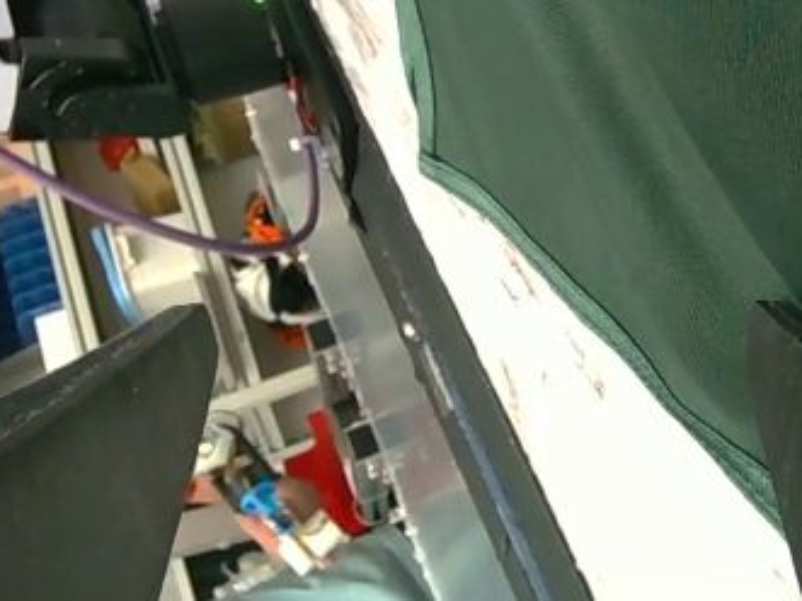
How far should you strafe to line up with the marble? Answer in cm. Reply in plain English. -> I'd say 4.8 cm to the right.
